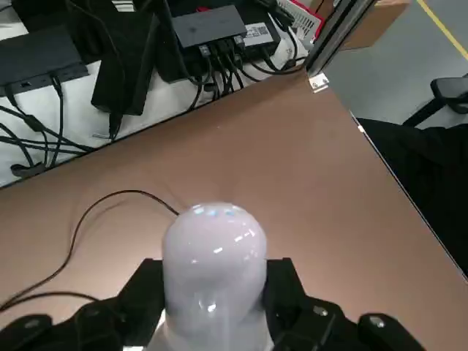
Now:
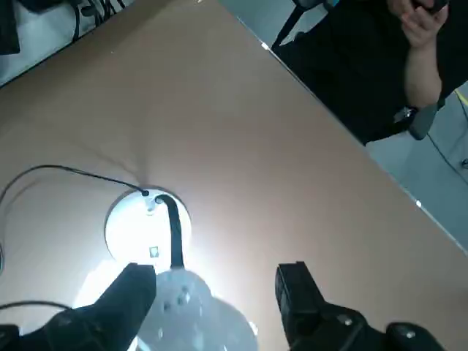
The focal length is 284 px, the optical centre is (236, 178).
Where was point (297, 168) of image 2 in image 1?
[381, 298]
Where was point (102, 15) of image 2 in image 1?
[221, 92]
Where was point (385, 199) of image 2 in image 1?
out of view
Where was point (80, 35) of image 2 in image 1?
[196, 106]
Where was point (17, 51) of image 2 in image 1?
[139, 114]
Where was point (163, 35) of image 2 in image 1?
[271, 119]
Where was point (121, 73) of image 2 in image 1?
[221, 148]
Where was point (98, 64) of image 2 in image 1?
[202, 136]
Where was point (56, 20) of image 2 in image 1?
[180, 90]
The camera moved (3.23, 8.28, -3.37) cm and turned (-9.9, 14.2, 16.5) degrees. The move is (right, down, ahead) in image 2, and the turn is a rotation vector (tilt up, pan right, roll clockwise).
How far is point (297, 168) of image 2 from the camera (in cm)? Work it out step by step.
Match in image 1: (381, 298)
Lens distortion: small
Corrected for the turn = (381, 298) rotated by (9.9, -14.2, -16.5) degrees = (315, 206)
Shift in y = 206 - 168 = 38 px
Pixels from centre = 206 - 178 = 28 px
Depth = (focal length * move down - pixels from centre * move ahead) / shift = (284 * 8.28 - 28 * (-3.37)) / 38 = (2351.52 - (-94.36)) / 38 = 2445.88 / 38 = 64.4 cm
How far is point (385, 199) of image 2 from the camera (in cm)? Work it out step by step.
Match in image 1: out of view, so can't triangulate
Depth ≈ 71.5 cm
